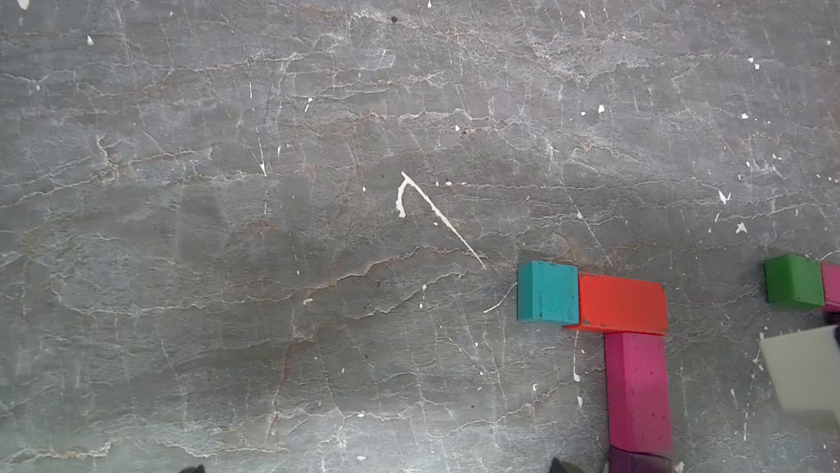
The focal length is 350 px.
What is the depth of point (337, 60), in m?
0.204
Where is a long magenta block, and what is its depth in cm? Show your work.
Position in the image: (634, 352)
Edges: (607, 395), (667, 391)
Apparent span = √((667 - 607)² + (395 - 391)²) = 60 px
True span ≈ 3.2 cm
Distance = focal length · true span / apparent span = 350 · 3.2 / 60 = 18.7 cm
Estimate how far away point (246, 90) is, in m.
0.189
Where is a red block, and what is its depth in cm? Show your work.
Position in the image: (619, 304)
Edges: (616, 331), (621, 278)
Apparent span = √((621 - 616)² + (331 - 278)²) = 53 px
True span ≈ 3.0 cm
Distance = focal length · true span / apparent span = 350 · 3.0 / 53 = 19.8 cm
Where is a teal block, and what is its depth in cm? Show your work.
Position in the image: (549, 282)
Edges: (518, 292), (578, 293)
Apparent span = √((578 - 518)² + (293 - 292)²) = 60 px
True span ≈ 3.3 cm
Distance = focal length · true span / apparent span = 350 · 3.3 / 60 = 19.2 cm
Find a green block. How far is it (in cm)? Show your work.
Position in the image: (792, 273)
Edges: (792, 255), (796, 308)
Apparent span = √((796 - 792)² + (308 - 255)²) = 53 px
True span ≈ 3.4 cm
Distance = focal length · true span / apparent span = 350 · 3.4 / 53 = 22.5 cm
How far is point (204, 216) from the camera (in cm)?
17.5
